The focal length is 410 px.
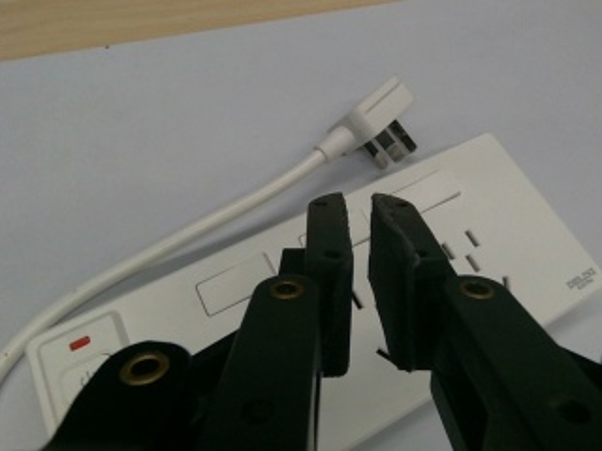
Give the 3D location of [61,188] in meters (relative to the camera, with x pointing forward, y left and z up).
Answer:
(0.206, 0.116, 0.018)

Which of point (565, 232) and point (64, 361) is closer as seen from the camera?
point (64, 361)

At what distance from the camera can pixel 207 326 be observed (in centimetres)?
15.3

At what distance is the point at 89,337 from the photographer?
0.150 meters

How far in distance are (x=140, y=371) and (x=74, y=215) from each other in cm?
16.3

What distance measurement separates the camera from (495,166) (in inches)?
7.14

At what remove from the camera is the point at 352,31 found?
25.2 centimetres

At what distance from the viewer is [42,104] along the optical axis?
0.227m

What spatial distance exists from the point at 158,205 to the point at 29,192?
6.3cm

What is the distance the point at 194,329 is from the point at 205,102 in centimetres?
13.1

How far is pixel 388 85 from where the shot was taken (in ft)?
0.608

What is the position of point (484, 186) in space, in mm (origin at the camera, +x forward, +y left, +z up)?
(177, -82, 17)

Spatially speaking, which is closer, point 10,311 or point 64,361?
point 64,361

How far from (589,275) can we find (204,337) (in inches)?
6.15

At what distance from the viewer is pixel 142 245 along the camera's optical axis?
0.194 metres

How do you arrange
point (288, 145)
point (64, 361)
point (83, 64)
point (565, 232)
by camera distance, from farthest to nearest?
point (83, 64)
point (288, 145)
point (565, 232)
point (64, 361)

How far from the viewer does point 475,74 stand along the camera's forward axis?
0.779 ft
